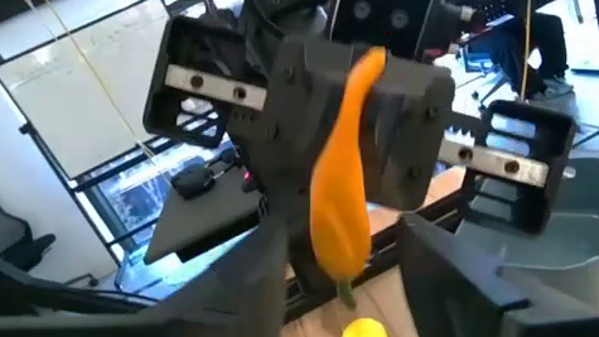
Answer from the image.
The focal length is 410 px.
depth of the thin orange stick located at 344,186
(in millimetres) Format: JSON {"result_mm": 102}
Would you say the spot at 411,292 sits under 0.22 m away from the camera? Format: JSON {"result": true}
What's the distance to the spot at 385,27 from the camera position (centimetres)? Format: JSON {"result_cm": 19.4}
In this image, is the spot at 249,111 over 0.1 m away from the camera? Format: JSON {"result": true}
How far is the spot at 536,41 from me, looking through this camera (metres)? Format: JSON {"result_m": 2.633}
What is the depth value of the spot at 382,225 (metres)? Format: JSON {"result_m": 0.712}
